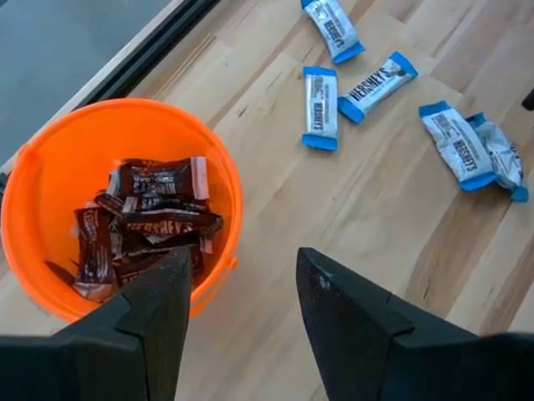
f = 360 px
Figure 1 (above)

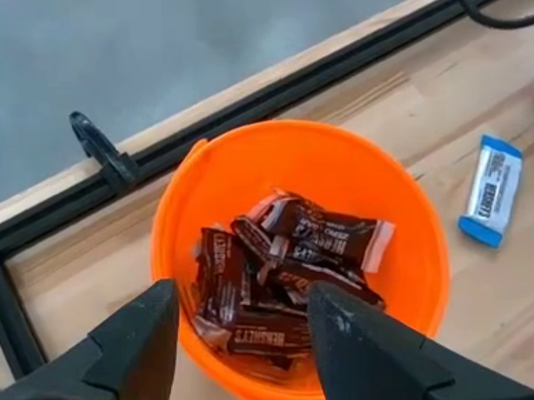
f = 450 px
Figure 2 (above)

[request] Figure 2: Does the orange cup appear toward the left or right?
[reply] right
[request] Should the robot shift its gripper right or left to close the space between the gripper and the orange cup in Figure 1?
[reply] left
